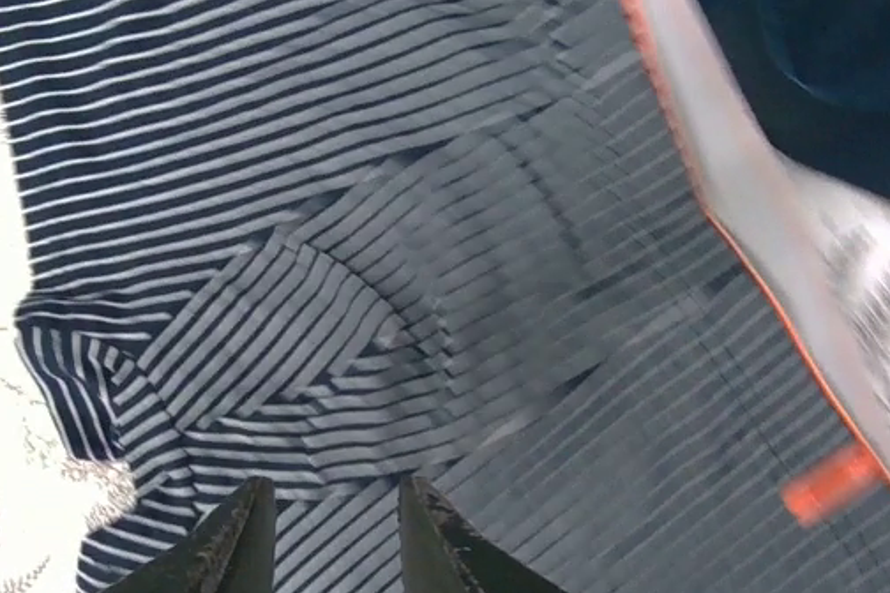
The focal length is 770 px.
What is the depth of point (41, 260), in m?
0.290
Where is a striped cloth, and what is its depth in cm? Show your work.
Location: (385, 269)
Edges: (72, 452), (702, 215)
Size in the image = √((702 - 72)² + (452 - 215)²) = 673 px
Real size ≈ 24.0 cm
Depth = focal length · real size / size in the image = 770 · 24.0 / 673 = 27.5 cm
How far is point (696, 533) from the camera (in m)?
0.258
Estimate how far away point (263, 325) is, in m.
0.277
